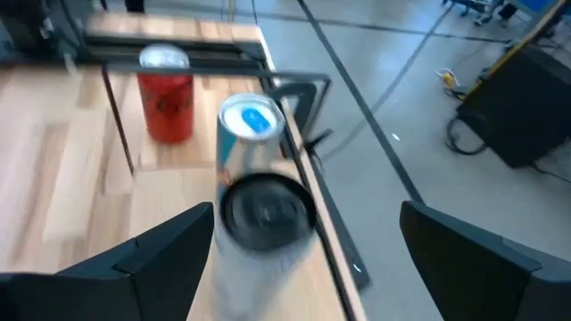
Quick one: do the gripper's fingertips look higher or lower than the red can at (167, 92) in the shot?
Lower
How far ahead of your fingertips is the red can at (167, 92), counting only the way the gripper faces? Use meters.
~0.249 m
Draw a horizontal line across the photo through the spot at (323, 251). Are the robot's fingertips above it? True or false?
True
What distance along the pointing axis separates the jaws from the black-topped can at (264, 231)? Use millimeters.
~33 mm
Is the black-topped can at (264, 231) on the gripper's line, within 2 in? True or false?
True
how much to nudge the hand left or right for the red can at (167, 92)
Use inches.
Left: 5.8 in
